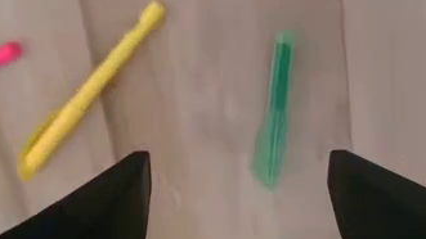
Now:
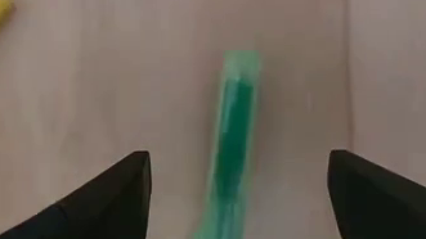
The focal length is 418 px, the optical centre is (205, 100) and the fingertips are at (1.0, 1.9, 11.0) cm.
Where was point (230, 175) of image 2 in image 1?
[280, 96]
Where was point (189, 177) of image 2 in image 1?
[258, 97]
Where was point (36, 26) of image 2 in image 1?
[179, 18]
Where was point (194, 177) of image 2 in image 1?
[260, 95]
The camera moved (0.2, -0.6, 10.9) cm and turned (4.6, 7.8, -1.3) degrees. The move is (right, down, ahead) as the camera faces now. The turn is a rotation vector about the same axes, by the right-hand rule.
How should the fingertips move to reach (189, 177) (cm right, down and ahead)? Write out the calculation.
Same point in image 1: (258, 97)
Lens distortion: small
With the camera's turn undone = (258, 97) rotated by (-4.6, -7.8, 1.3) degrees = (201, 131)
Shift in y = 131 - 177 = -46 px
Pixels from centre = 131 - 100 = 31 px
Depth = (focal length * move down - pixels from centre * move ahead) / shift = (418 * (-0.6) - 31 * 10.9) / (-46) = (-250.8 - 337.9) / (-46) = -588.7 / (-46) = 12.8 cm
Right of the camera = (x - centre x) * depth / focal length = (189 - 205) * 12.8 / 418 = -0.5 cm
Down from the camera = (y - centre y) * depth / focal length = (177 - 100) * 12.8 / 418 = 2.4 cm
Offset = (right, down, depth) - fingertips = (-0.5, 2.4, 12.8) - (1.0, 1.9, 11.0) = (-1.5, 0.5, 1.8) cm
Between the fingers? no
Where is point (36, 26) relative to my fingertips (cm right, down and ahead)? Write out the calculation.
Same point in image 1: (179, 18)
Lens distortion: small
With the camera's turn undone = (179, 18) rotated by (-4.6, -7.8, 1.3) degrees = (123, 50)
Shift in x = 123 - 36 = 87 px
Pixels from centre = 123 - 205 = -82 px
Depth = (focal length * move right - pixels from centre * move ahead) / shift = (418 * 0.2 - (-82) * 10.9) / 87 = (83.6 - (-893.8)) / 87 = 977.4 / 87 = 11.2 cm
Right of the camera = (x - centre x) * depth / focal length = (36 - 205) * 11.2 / 418 = -4.5 cm
Down from the camera = (y - centre y) * depth / focal length = (26 - 100) * 11.2 / 418 = -2.0 cm
Offset = (right, down, depth) - fingertips = (-4.5, -2.0, 11.2) - (1.0, 1.9, 11.0) = (-5.5, -3.9, 0.2) cm
Between the fingers? no
